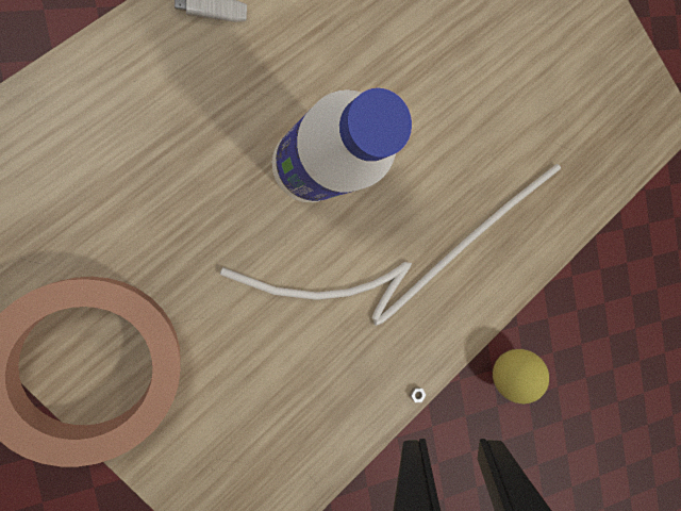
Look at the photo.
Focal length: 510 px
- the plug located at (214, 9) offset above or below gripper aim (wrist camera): up: 13.7 cm
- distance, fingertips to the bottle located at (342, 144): 14.1 cm
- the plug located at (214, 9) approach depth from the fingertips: 23.6 cm
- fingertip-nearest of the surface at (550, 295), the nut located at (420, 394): the nut located at (420, 394)
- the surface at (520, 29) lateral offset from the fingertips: right: 10.5 cm
